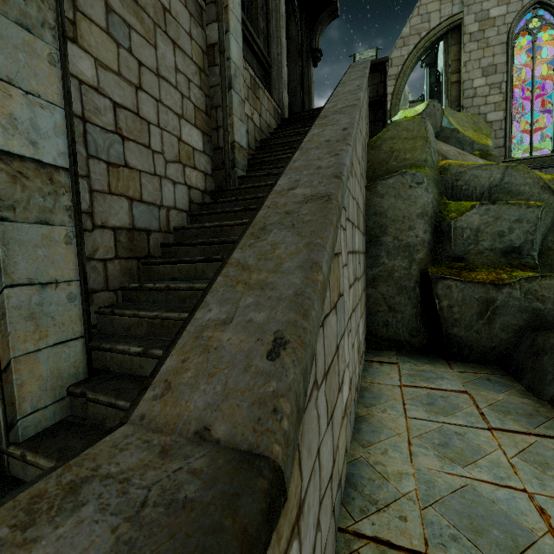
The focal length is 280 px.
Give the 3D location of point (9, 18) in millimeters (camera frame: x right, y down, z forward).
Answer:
(-1693, -1638, 1756)

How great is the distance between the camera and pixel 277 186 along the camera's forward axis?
1981mm

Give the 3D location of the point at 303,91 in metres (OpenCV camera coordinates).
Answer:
(1.05, -7.39, 11.03)

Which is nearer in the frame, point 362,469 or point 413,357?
point 362,469

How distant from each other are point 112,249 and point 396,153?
20.5 ft

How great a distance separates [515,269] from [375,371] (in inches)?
121

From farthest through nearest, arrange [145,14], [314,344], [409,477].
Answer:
[145,14] > [409,477] > [314,344]

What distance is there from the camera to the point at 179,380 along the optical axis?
895 mm

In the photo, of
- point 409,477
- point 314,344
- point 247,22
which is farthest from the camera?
point 247,22

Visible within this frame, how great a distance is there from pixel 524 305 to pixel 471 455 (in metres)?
2.94

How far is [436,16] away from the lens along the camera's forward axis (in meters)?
13.6

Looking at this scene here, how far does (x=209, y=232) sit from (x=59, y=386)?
2.23m

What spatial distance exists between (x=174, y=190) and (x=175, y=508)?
12.7ft

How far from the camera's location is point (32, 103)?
1865 mm

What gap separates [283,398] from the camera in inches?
30.2

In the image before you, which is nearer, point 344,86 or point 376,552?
point 376,552

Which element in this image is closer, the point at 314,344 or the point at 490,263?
the point at 314,344

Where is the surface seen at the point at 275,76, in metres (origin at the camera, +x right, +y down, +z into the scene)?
(-0.04, -5.65, 7.81)

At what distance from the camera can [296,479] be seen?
101 cm

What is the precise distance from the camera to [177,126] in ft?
12.7

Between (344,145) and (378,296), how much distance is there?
12.5ft

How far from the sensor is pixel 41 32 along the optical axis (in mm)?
1917

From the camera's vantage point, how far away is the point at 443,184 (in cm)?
624
